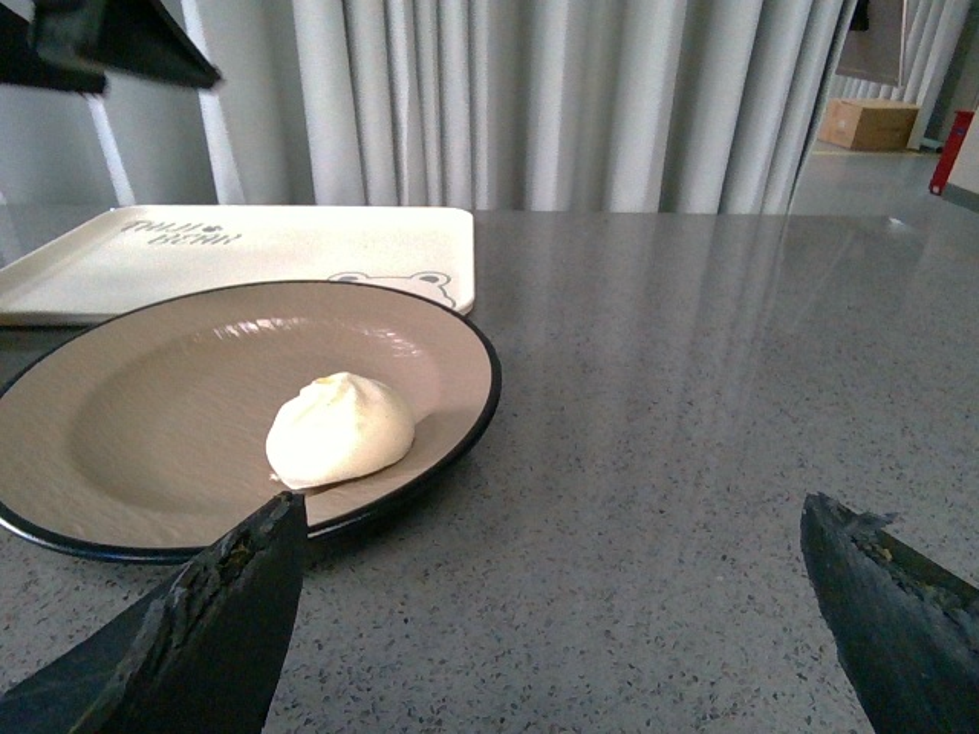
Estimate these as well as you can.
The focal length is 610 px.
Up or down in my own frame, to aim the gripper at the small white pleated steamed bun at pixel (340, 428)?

down

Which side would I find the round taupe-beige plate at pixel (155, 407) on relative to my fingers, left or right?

left

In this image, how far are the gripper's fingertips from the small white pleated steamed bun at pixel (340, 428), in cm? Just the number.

14.6

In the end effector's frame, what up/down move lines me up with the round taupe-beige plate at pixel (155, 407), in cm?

9.7 down

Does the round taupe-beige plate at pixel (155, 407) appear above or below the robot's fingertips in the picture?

above

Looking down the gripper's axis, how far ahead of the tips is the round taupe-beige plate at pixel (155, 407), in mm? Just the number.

178

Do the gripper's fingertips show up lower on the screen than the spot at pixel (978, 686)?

no

